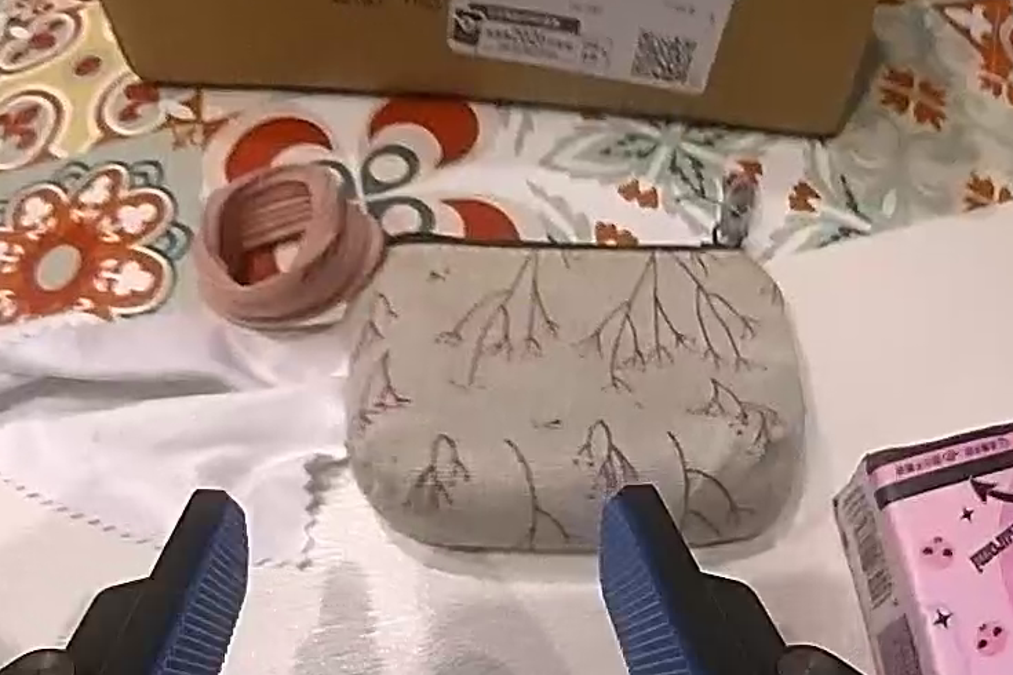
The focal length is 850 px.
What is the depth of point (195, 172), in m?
0.247
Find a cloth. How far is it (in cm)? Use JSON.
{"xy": [113, 419], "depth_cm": 19.0}
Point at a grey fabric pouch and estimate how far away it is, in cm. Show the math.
Pixel: (518, 382)
Edges: (348, 391), (803, 404)
Apparent span = sqrt((803 - 348)^2 + (404 - 391)^2) = 455 px
Physical span: about 9.4 cm
Depth = focal length * physical span / apparent span = 850 * 9.4 / 455 = 17.6 cm
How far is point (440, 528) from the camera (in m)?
0.159
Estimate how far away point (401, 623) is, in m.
0.161
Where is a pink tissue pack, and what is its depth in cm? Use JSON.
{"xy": [977, 543], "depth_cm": 12.9}
